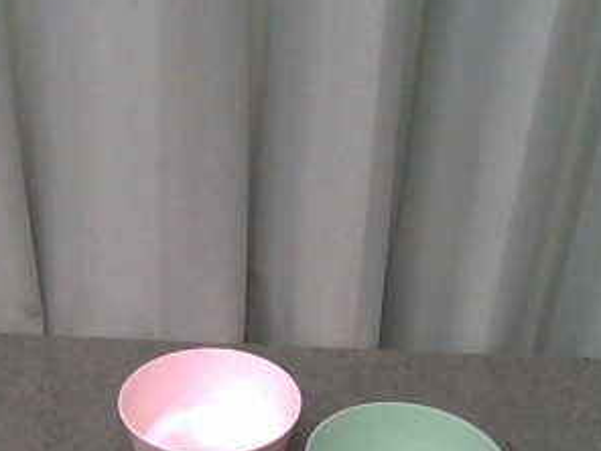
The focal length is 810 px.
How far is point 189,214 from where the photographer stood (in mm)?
617

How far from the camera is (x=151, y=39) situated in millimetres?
561

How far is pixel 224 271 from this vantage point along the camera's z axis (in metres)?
0.648

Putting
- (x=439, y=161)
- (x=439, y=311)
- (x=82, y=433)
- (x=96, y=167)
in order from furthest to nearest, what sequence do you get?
1. (x=439, y=311)
2. (x=439, y=161)
3. (x=96, y=167)
4. (x=82, y=433)

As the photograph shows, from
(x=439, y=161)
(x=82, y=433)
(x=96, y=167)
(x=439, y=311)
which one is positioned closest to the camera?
(x=82, y=433)

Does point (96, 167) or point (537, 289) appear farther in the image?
point (537, 289)

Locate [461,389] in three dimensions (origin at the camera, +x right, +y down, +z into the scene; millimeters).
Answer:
(124, 127, 633)

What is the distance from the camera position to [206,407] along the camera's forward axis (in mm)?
570

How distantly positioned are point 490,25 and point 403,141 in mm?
102

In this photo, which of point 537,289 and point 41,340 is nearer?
point 41,340

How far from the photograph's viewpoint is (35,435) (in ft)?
1.773

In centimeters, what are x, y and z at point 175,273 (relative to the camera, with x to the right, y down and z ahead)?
(-10.0, 3.8, 64.0)

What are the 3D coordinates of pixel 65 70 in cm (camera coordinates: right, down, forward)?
(-16.9, -11.1, 58.3)

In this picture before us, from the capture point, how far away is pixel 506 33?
1.980 feet

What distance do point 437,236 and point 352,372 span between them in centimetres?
13.1

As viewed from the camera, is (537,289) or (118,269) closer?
(118,269)

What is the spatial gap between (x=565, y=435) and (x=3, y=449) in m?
0.396

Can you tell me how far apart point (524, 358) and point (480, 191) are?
0.146 meters

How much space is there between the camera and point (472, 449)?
1.640 ft

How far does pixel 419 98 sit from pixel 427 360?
0.683ft

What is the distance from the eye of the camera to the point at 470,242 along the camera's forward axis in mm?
668

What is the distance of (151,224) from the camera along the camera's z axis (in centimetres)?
62.6

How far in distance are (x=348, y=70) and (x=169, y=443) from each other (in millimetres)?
287
